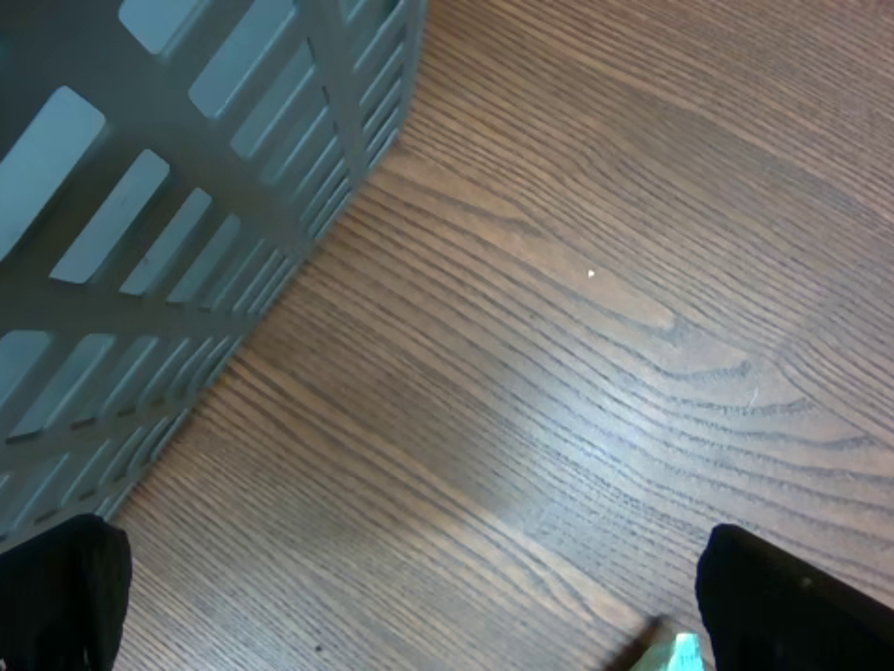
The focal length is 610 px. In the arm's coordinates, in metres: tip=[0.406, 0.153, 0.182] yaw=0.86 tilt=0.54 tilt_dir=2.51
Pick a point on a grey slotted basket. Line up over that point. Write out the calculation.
Grey slotted basket: pixel (21, 315)
Where the gripper would land: (423, 444)
Gap right in the picture ~ -0.072 m
Gap up in the picture ~ 0.039 m
Picture right, in the arm's axes = (cos(yaw), sin(yaw)) = (cos(0.86), sin(0.86)) = (0.652, 0.758)
Picture up, in the arm's axes = (-sin(yaw), cos(yaw)) = (-0.758, 0.652)
Move = gap right * picture right + gap up * picture up = -0.072 * (0.652, 0.758) + 0.039 * (-0.758, 0.652) = (-0.077, -0.029) m
Target = tip + move = (0.406, 0.153) + (-0.077, -0.029) = (0.329, 0.124) m
Distance to move = sqrt((-0.077)**2 + (-0.029)**2) = 0.082 m
Lined up before the move (within 0.02 m)? 0.082 >= 0.02, so no
